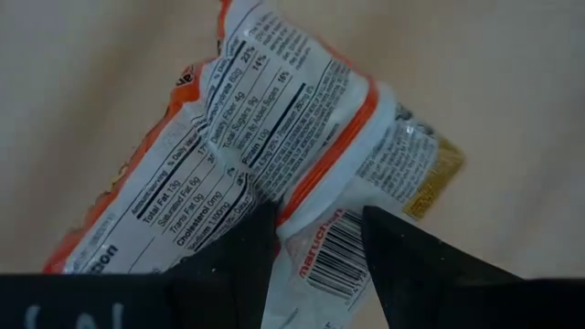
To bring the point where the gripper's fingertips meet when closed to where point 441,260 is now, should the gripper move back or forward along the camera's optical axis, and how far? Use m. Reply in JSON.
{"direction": "back", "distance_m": 0.045}

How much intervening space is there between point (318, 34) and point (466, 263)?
0.334 feet

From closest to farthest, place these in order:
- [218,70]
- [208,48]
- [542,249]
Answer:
[218,70] < [208,48] < [542,249]

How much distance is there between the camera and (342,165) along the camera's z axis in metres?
0.101

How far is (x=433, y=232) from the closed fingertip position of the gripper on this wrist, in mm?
73

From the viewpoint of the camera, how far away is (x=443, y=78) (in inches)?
5.35

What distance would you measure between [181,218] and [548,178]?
18.0cm

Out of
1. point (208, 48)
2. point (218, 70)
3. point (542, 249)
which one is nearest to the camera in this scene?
point (218, 70)

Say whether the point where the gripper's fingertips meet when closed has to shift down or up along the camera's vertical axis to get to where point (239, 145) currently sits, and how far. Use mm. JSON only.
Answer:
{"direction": "up", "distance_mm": 26}

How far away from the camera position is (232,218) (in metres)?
0.102

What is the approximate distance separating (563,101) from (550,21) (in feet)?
0.130

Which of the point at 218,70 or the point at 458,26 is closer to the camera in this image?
the point at 218,70

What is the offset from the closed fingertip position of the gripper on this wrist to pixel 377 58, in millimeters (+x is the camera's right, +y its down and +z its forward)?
(26, -67, 20)

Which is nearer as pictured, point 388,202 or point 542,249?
point 388,202

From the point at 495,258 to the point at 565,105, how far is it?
85 mm

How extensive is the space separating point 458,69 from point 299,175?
0.095 metres

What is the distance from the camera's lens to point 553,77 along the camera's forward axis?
0.473ft

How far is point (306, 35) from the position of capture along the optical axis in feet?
0.332

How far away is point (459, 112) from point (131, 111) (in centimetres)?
14.6

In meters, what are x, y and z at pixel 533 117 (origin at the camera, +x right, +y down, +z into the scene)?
(0.119, -0.025, 0.146)

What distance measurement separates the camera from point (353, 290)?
11.0cm

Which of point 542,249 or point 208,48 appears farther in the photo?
point 542,249

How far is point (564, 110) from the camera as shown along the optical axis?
0.486 feet

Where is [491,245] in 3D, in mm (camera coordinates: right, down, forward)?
(104, 41, 156)

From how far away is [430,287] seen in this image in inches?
2.43

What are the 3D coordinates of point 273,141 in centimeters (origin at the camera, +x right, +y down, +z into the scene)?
(-0.7, -0.9, 10.0)

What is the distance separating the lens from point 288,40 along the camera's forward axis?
0.099 meters
